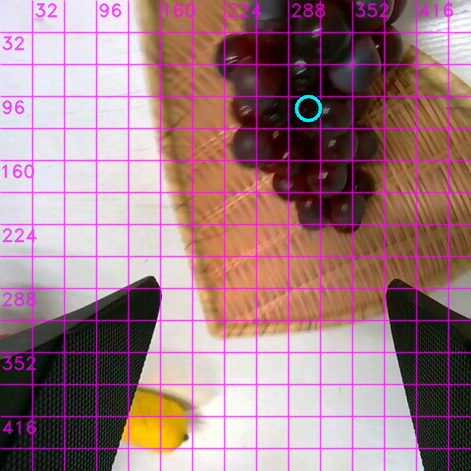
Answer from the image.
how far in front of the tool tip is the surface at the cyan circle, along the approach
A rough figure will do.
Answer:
About 0.06 m
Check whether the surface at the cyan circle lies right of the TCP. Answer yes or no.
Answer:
Yes
